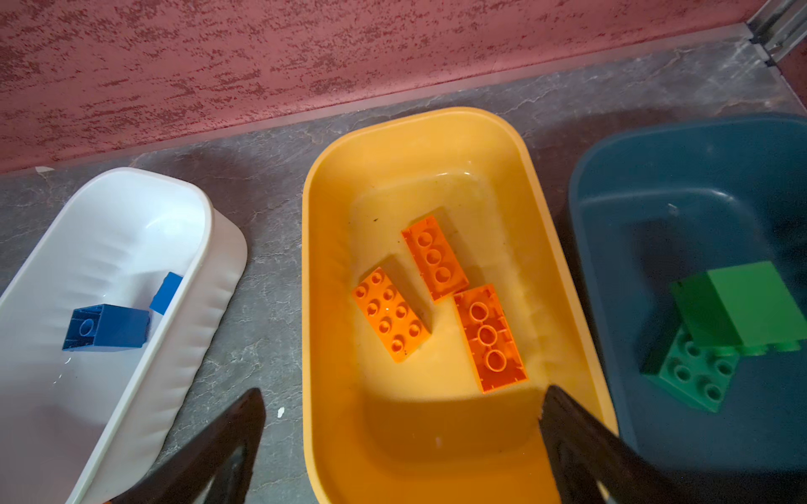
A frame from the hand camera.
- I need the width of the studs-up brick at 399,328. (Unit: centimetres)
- My estimate is 3.1 centimetres.
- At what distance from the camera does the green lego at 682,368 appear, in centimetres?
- The camera is 17.4 centimetres from the green lego at 682,368.
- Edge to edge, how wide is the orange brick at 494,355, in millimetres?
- Something like 32 millimetres.
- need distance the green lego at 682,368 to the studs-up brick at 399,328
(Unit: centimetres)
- The distance is about 17.9 centimetres.
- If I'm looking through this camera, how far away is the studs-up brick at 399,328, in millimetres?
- 212 millimetres.
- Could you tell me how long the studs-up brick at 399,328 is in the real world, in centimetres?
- That's around 6.4 centimetres.
